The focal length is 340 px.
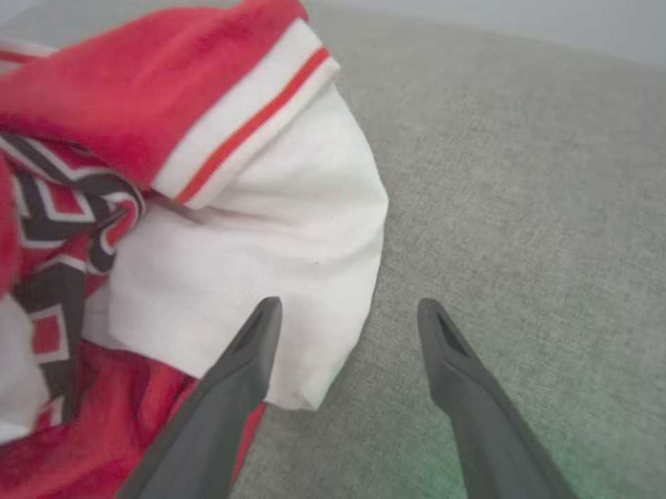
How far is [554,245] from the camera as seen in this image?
0.13 m

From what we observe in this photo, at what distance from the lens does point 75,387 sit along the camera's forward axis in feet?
0.34

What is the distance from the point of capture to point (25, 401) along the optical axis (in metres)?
0.08

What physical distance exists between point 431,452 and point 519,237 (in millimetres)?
85

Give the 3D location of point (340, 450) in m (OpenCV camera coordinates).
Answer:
(0.003, 0.063, 0.107)

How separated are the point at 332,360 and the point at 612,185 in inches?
5.44

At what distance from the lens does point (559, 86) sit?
0.598 ft

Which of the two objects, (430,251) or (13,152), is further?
(430,251)

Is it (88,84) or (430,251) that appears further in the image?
(430,251)

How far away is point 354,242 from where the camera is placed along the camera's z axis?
113mm

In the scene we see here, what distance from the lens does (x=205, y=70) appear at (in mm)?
97

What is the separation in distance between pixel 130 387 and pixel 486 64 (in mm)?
236

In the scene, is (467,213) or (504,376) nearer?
(504,376)

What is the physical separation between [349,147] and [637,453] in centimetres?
12.5

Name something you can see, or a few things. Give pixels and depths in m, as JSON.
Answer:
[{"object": "garment", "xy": [249, 229], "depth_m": 0.112}]

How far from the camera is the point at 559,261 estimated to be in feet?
0.41

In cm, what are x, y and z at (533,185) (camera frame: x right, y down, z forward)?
(8.7, -2.8, 14.5)

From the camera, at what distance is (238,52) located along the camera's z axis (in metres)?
0.10
